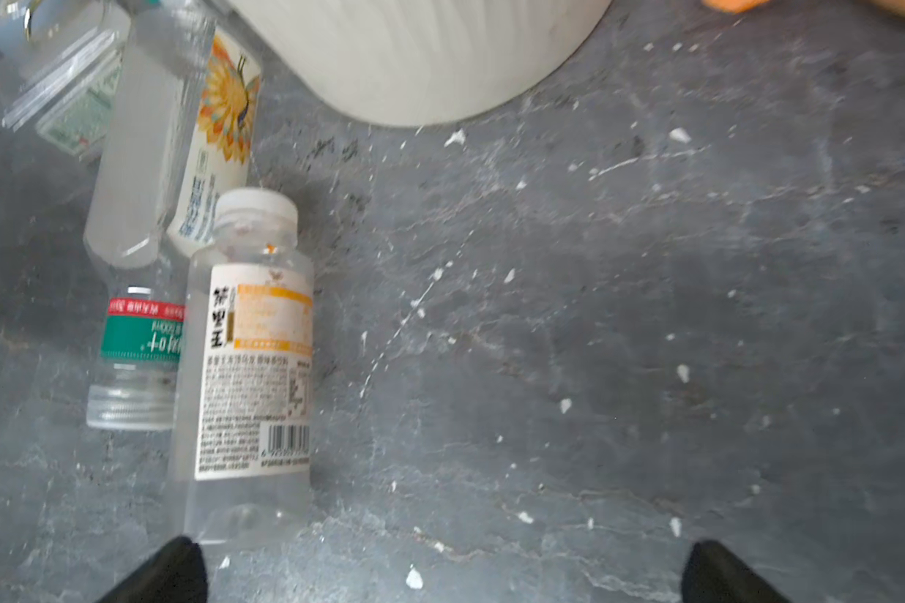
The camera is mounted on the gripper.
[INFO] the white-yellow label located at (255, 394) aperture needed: 4.3 centimetres.
